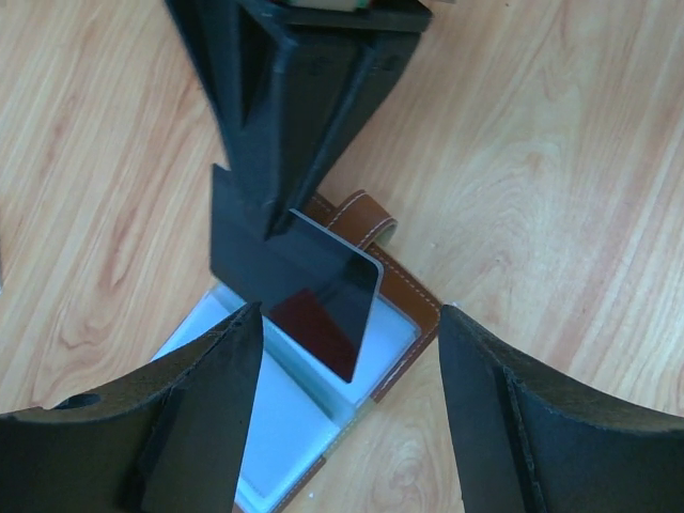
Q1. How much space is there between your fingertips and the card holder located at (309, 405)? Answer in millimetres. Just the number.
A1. 86

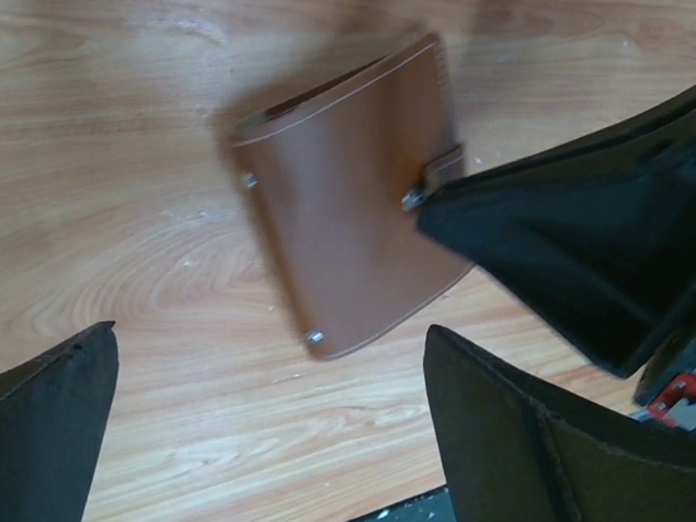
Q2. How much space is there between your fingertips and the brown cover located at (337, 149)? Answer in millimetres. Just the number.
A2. 67

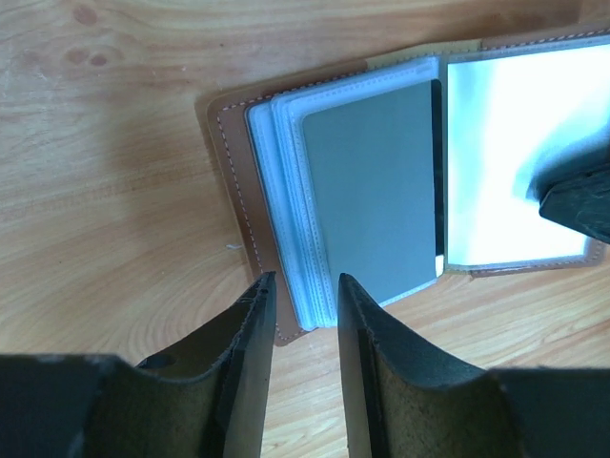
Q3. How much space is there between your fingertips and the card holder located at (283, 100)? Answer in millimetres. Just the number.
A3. 63

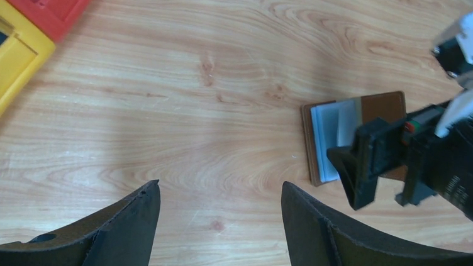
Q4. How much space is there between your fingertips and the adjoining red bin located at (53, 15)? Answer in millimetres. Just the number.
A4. 189

